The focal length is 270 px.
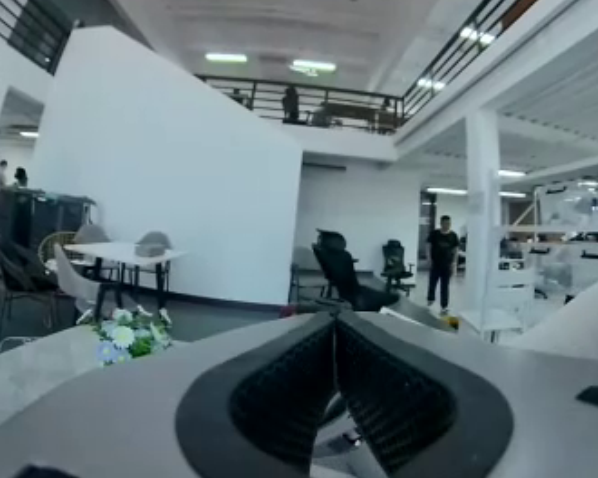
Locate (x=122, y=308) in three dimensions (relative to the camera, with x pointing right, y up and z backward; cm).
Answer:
(-112.2, -48.2, -164.3)

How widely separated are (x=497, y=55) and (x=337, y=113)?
3477 millimetres

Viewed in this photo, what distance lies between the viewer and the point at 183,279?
3.463 m

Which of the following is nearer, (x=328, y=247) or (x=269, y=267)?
(x=328, y=247)

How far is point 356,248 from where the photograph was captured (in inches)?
214.01

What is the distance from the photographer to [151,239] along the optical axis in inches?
128.00

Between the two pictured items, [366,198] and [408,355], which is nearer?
[408,355]

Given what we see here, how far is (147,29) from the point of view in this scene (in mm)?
4545

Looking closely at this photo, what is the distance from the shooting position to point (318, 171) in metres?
5.278

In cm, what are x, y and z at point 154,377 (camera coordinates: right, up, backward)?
(-3.8, -3.8, -6.9)

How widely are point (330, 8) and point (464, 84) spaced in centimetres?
342.7

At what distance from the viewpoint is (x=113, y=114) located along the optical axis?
315.2 cm

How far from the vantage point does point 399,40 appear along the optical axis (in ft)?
13.151

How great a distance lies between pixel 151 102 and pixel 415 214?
5190 mm

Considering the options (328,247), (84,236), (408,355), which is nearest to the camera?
(408,355)

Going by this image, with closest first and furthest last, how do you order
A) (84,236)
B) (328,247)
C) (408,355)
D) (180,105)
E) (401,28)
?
(408,355) → (328,247) → (84,236) → (180,105) → (401,28)

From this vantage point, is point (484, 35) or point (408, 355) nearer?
point (408, 355)

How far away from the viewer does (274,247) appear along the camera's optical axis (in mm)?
3530

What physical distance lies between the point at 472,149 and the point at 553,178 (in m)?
1.099

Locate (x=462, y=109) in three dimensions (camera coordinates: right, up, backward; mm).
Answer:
(2020, 1525, -2738)

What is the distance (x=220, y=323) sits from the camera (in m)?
3.081

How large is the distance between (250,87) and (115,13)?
3.453 meters

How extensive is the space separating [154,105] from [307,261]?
9.499ft
